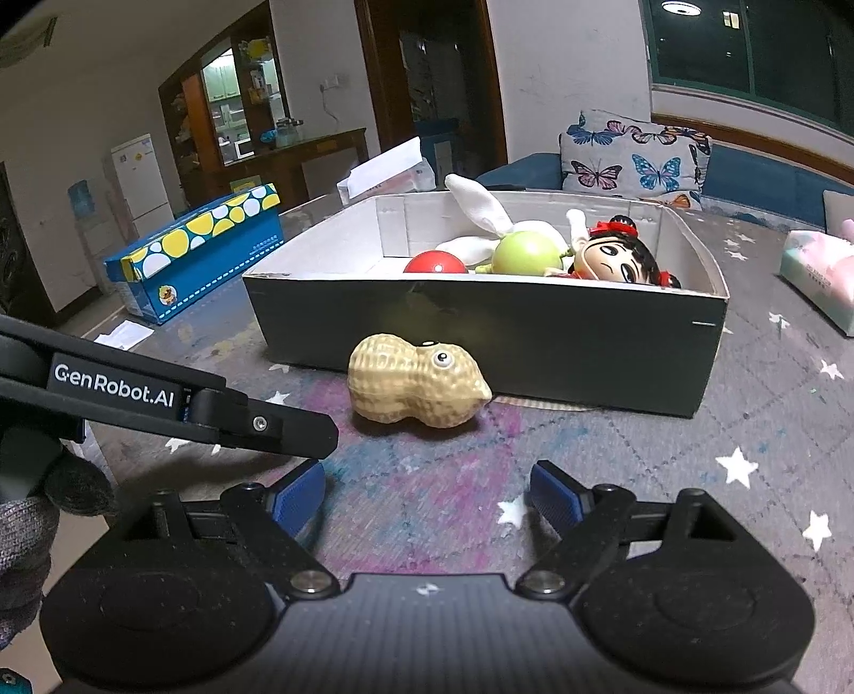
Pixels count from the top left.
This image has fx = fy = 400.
What is the distance between the camera and the dark box? A rough figure will do.
approx. 19 cm
What is the distance between the camera and the tan peanut toy? A rough figure will do.
approx. 19 cm
Determine the physical width of the tan peanut toy. A rough figure will do.
approx. 4 cm
Whats the length of the tan peanut toy
A rough figure will do.
approx. 7 cm
